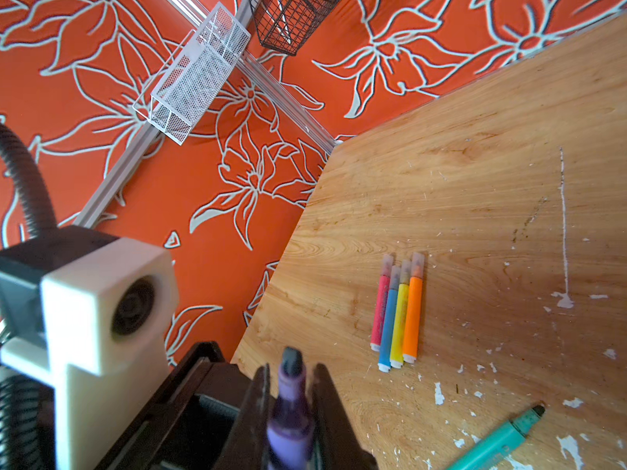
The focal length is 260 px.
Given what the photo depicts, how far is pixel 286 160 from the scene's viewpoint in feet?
2.59

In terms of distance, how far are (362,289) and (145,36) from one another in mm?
719

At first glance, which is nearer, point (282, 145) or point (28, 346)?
point (28, 346)

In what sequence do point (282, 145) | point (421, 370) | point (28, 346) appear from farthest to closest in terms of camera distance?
point (282, 145), point (421, 370), point (28, 346)

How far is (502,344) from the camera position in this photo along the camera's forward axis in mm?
273

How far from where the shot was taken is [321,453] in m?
0.06

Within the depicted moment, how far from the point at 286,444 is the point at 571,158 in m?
0.40

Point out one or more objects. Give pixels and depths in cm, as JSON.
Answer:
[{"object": "teal plastic marker", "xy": [503, 440], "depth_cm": 23.0}, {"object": "purple plastic marker", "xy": [293, 428], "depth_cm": 6.6}]

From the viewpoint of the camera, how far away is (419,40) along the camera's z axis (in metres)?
0.50

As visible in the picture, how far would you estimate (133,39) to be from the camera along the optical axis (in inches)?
22.23

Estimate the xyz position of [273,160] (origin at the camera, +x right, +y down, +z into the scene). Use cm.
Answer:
(-12.1, -20.8, 76.4)

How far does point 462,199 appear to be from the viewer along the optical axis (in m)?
0.39

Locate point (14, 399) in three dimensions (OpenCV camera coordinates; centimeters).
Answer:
(-10.6, 5.5, 8.6)

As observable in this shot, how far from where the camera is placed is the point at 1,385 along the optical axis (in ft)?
0.29

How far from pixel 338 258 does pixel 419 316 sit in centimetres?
21.2

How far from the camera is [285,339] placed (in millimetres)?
525

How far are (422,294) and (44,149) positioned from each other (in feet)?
2.39

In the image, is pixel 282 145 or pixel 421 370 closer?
pixel 421 370
